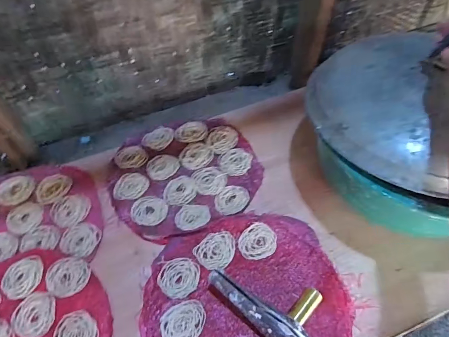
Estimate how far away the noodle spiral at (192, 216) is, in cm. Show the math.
Opposite edges: (174, 218), (210, 218)
Physical size ≈ 7.9 cm
Size in the image = 210 − 174 = 36 px
Focal length ≈ 320 px
Distance = focal length × physical size ÷ size in the image = 320 × 7.9 ÷ 36 = 70.2 cm
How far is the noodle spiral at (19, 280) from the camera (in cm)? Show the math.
Opposite edges: (23, 257), (23, 298)
Physical size ≈ 8.1 cm
Size in the image = 298 − 257 = 41 px
Distance = focal length × physical size ÷ size in the image = 320 × 8.1 ÷ 41 = 63.2 cm
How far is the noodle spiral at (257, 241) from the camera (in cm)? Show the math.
Opposite edges: (237, 241), (277, 241)
Physical size ≈ 8.2 cm
Size in the image = 277 − 237 = 40 px
Distance = focal length × physical size ÷ size in the image = 320 × 8.2 ÷ 40 = 65.6 cm
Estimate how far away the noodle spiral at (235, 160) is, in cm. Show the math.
Opposite edges: (218, 162), (252, 162)
Physical size ≈ 8.3 cm
Size in the image = 252 − 218 = 34 px
Distance = focal length × physical size ÷ size in the image = 320 × 8.3 ÷ 34 = 78.1 cm
